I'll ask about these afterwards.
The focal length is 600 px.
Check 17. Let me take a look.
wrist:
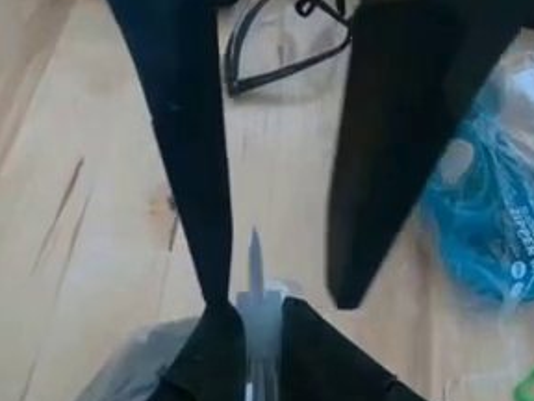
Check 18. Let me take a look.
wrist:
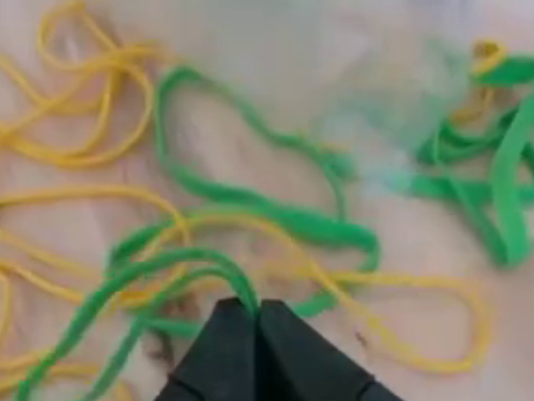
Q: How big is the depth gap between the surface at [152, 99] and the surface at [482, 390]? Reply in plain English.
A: The surface at [152, 99] is 32 mm farther back.
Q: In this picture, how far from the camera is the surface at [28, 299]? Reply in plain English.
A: 156 mm, roughly.
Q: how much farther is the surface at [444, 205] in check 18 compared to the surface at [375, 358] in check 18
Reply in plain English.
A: 25 mm behind.
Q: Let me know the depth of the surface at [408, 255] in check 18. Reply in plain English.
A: Around 175 mm.
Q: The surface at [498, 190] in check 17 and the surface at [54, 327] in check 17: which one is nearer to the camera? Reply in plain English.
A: Looks like the surface at [54, 327] in check 17.
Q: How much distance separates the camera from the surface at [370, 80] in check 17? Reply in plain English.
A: Maybe 98 mm.
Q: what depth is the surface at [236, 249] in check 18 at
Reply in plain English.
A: Approximately 169 mm.
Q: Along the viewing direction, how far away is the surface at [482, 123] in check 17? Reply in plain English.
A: About 318 mm from the camera.
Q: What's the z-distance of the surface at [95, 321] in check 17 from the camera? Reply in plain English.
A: Estimated at 249 mm.
